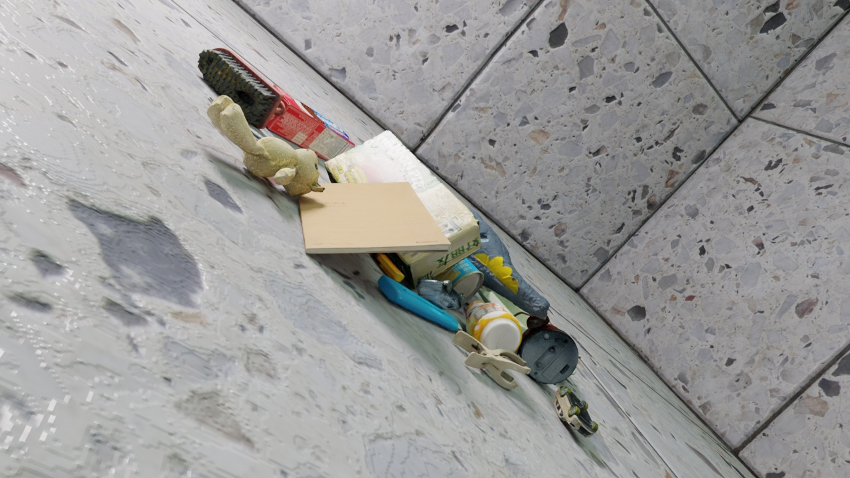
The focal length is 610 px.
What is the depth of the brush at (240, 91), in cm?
91.3
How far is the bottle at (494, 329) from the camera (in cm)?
79.8
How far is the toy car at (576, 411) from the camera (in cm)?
80.7
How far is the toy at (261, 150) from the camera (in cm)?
68.3
